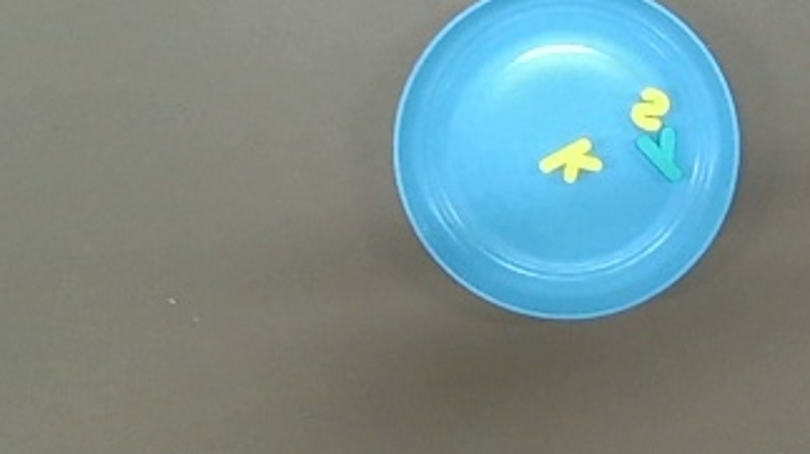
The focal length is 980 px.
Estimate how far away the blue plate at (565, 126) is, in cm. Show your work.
Actual size ~ 19.7 cm
Edge pixels: (394, 149), (738, 149)
Size in the image = 738 - 394 = 344 px
Depth = focal length * actual size / size in the image = 980 * 19.7 / 344 = 56.1 cm
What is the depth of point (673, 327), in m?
0.591
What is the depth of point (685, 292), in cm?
58.9
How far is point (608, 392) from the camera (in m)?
0.594
